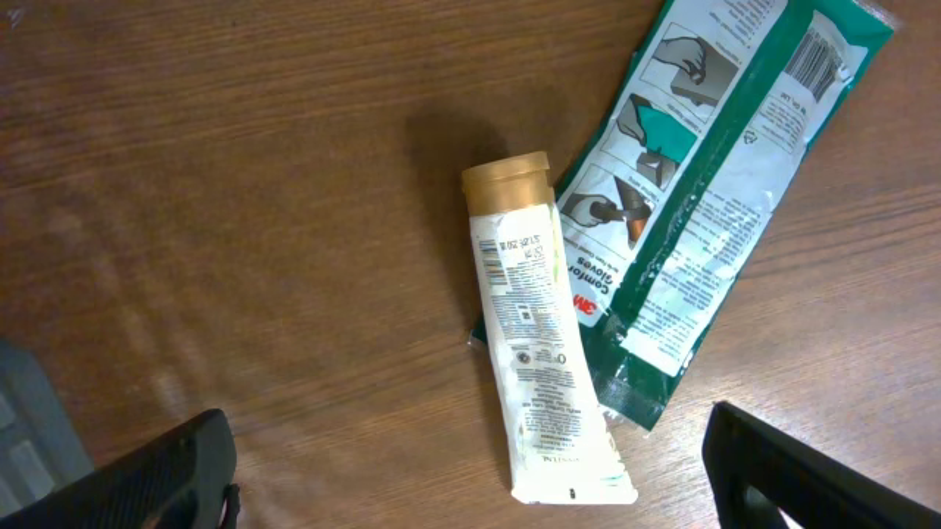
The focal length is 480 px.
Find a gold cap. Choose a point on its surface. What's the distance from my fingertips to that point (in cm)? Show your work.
Where the fingertips would meet: pixel (467, 434), depth ≈ 9.5 cm
Gold cap: pixel (507, 182), depth ≈ 24.0 cm
Forward = object depth - fingertip depth = 24.0 - 9.5 = 14.5 cm
Right of the fingertips ≈ 1.9 cm
Down from the fingertips ≈ -7.5 cm
Total distance = √(forward² + right² + down²) = √(14.5² + 1.9² + (-7.5)²) = 16.4 cm
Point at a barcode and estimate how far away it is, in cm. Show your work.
Pixel: (815, 63)
Opposite edges: (800, 82), (830, 44)
Apparent size = √((830 - 800)² + (82 - 44)²) = 48 px
Real size ≈ 3.1 cm
Distance = focal length × real size / apparent size = 480 × 3.1 / 48 = 31.0 cm
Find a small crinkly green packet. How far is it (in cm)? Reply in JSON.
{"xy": [750, 66], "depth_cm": 28.8}
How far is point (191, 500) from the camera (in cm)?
8.3
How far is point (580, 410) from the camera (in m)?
0.264
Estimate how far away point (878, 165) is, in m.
0.330
